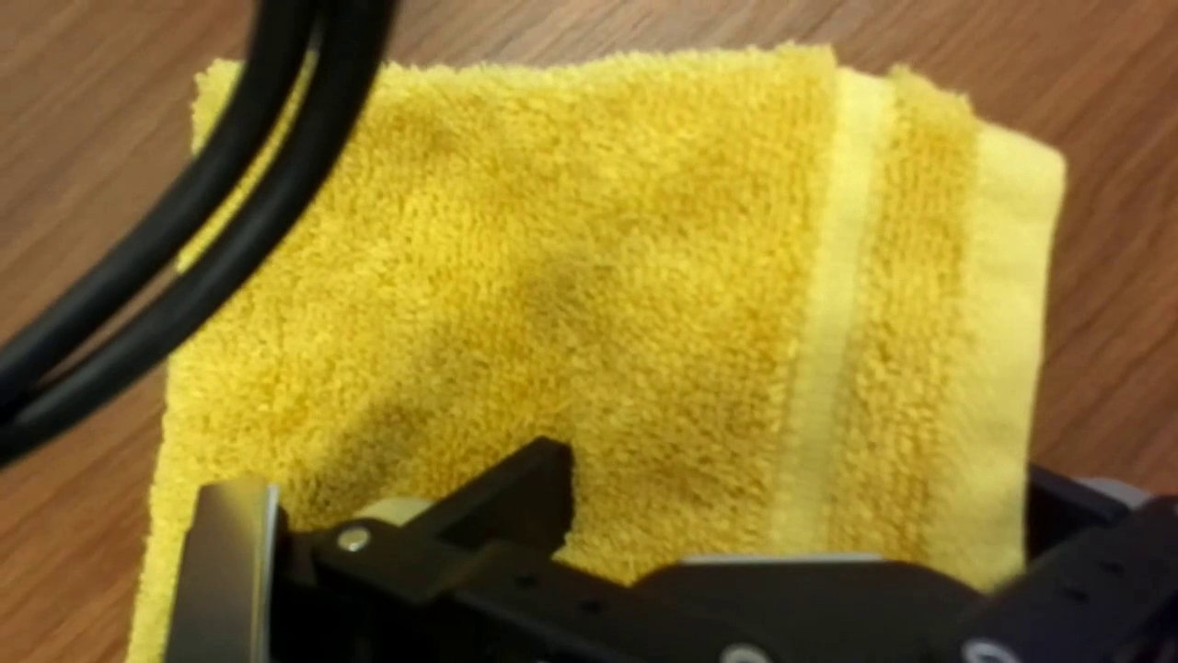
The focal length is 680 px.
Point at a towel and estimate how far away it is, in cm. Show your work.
Pixel: (598, 231)
Edges: (168, 372), (1046, 295)
Span in pixels = √((1046 − 168)² + (372 − 295)²) = 881 px
Actual span ≈ 18.0 cm
Depth = focal length × actual span ÷ span in pixels = 680 × 18.0 ÷ 881 = 13.9 cm
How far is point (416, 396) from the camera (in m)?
0.14
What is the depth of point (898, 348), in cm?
13.0
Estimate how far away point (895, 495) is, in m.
0.13
